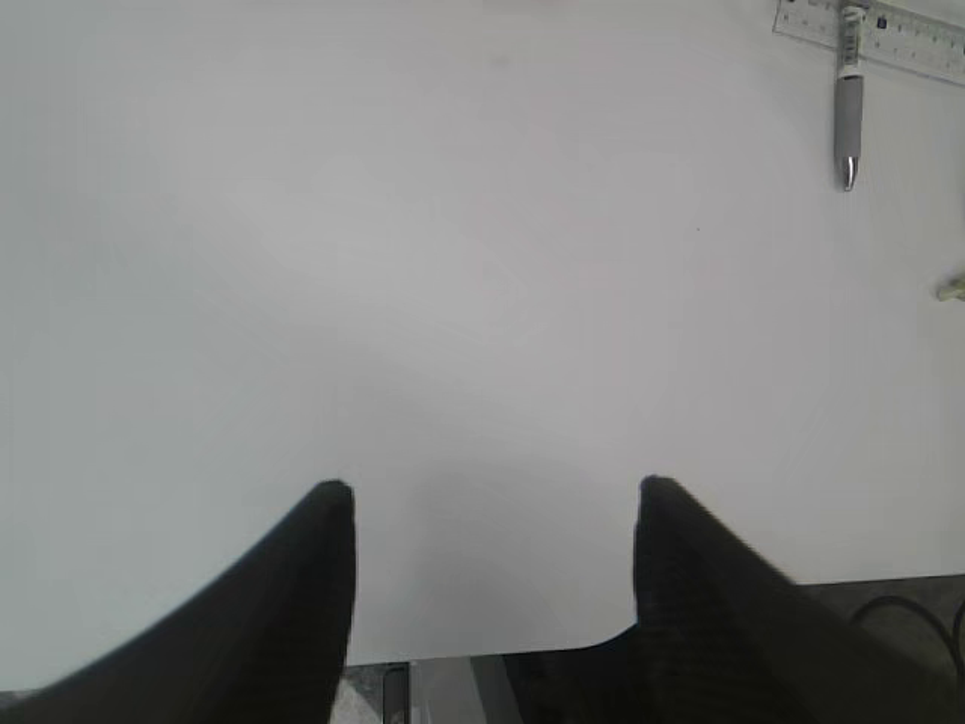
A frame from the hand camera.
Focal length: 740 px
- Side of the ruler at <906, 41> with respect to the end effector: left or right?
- From what I can see, right.
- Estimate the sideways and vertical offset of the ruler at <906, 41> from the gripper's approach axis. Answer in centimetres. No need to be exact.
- Move the gripper 21cm right and 8cm up.
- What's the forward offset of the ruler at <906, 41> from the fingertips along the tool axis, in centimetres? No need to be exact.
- The ruler at <906, 41>: 31cm.
